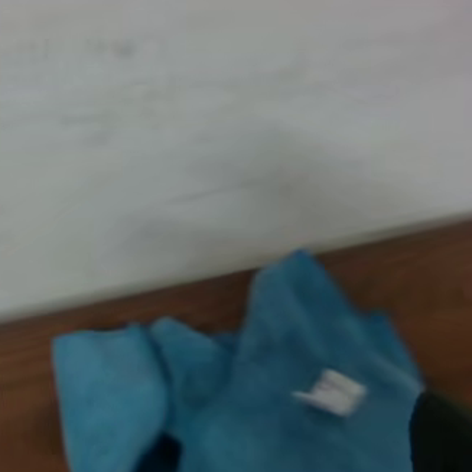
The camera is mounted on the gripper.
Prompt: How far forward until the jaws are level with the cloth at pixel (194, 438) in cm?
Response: 10.2

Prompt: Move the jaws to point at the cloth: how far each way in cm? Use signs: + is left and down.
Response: [-0.5, 11.2]

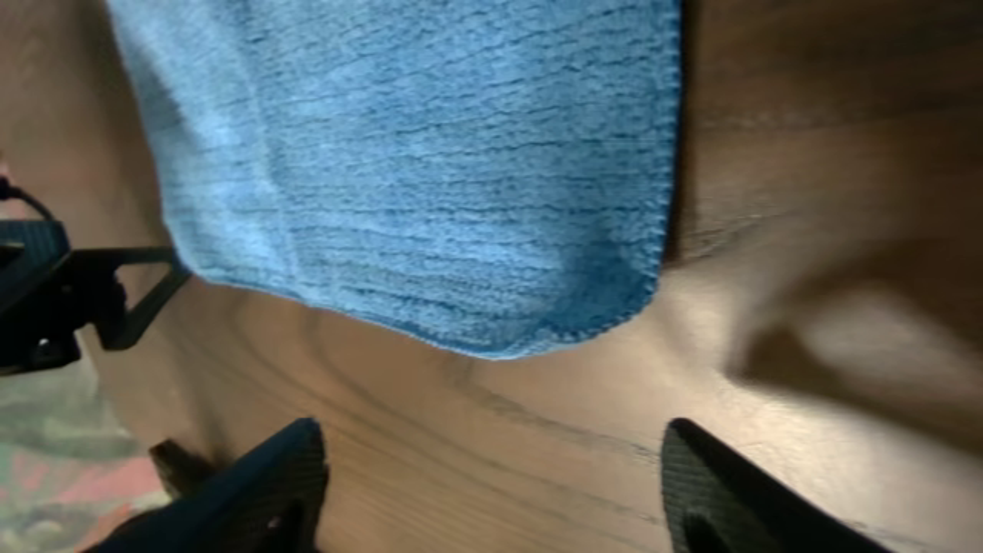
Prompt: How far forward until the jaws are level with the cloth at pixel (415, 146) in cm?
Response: 6.5

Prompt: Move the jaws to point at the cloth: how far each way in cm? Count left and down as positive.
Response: [2.0, -4.6]

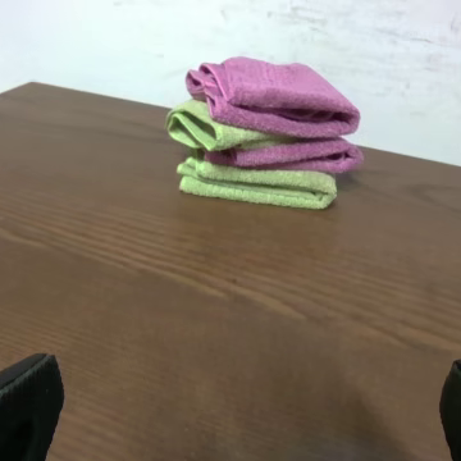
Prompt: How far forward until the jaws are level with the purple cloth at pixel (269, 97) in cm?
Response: 31.2

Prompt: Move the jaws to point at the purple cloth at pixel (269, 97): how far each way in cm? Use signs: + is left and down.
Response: [-1.8, -1.6]

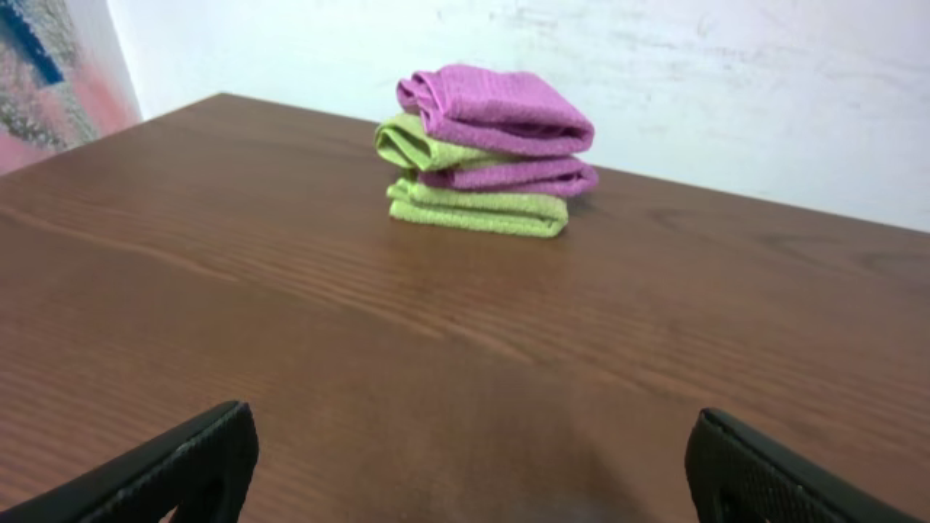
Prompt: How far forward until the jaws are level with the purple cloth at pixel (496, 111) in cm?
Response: 31.3

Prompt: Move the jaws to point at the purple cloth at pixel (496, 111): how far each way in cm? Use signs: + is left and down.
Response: [-2.1, -1.6]

